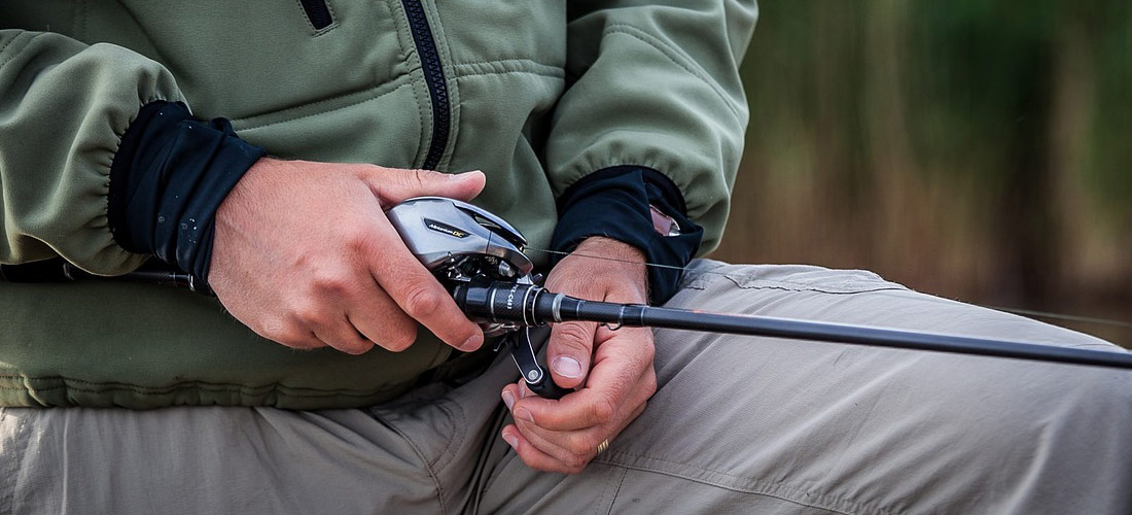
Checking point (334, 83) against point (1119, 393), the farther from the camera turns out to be point (334, 83).
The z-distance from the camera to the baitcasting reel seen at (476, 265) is 30 inches.
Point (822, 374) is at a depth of 31 inches.
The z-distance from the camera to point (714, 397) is 33 inches.
